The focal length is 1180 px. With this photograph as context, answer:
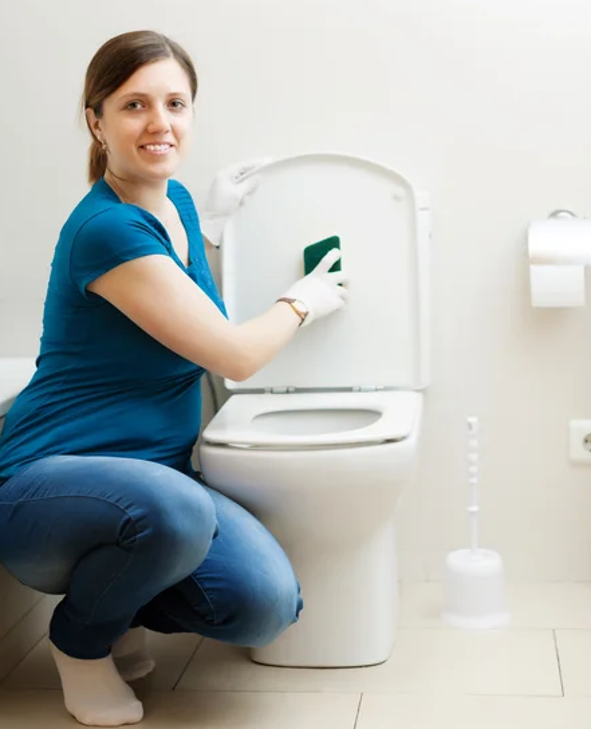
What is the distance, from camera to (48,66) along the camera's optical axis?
2291 mm

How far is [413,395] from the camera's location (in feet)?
6.85

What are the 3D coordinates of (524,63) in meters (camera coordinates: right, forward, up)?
(0.42, 2.18, 0.55)

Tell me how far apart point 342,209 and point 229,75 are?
0.35m

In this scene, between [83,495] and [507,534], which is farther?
[507,534]

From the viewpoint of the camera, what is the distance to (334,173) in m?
2.18

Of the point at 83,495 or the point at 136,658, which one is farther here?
the point at 136,658

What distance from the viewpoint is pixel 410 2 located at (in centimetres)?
219

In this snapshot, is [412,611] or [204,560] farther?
[412,611]

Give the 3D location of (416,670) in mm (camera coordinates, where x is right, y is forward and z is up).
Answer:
(195, 1899, -495)

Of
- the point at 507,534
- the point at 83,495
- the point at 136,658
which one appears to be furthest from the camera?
the point at 507,534

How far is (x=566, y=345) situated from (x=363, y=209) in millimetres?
469

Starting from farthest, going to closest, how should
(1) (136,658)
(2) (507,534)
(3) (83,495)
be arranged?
(2) (507,534) → (1) (136,658) → (3) (83,495)

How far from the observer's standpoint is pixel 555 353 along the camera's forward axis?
88.9 inches

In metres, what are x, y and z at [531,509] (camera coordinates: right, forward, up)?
(0.46, 2.30, -0.28)

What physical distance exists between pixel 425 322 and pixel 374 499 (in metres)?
0.48

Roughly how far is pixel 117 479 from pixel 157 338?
0.69 feet

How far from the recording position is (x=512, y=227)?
224 centimetres

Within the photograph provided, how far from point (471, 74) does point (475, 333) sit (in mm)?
484

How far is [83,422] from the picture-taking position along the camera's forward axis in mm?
1756

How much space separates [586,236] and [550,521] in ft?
1.87

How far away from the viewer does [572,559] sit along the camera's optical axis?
7.55 feet

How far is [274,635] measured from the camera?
5.71 feet
